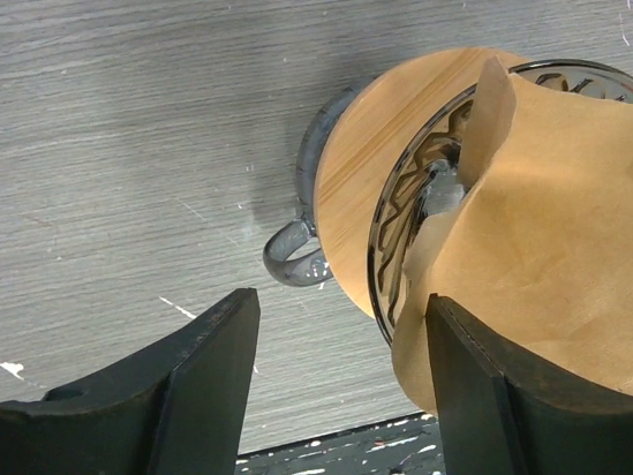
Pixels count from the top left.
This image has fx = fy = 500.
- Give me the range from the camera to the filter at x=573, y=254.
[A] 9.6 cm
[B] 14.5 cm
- B
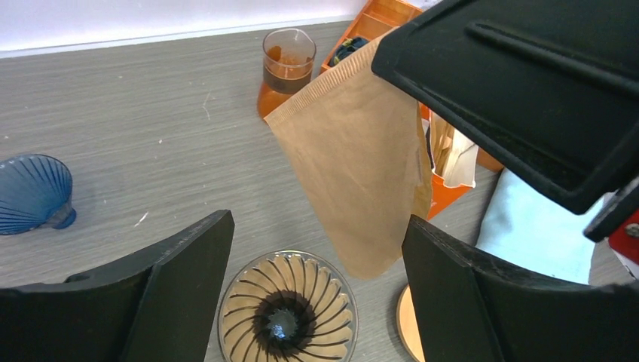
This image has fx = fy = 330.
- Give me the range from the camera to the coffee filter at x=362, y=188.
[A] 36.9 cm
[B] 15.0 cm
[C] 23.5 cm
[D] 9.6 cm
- B
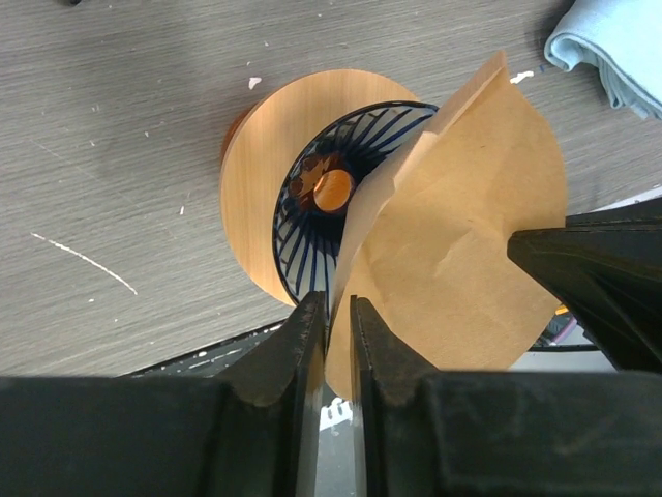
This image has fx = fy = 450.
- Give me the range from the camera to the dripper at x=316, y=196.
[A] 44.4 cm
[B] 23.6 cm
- B
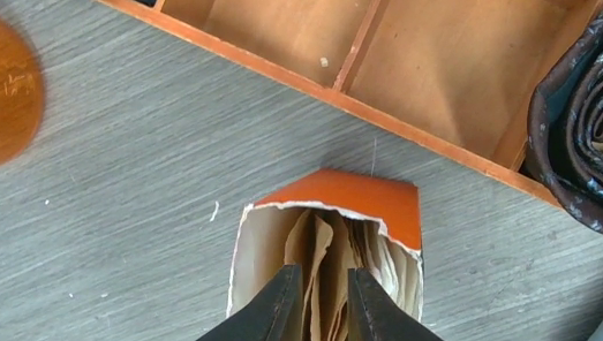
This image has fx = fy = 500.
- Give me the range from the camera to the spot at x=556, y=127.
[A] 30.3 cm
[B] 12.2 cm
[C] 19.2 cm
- C
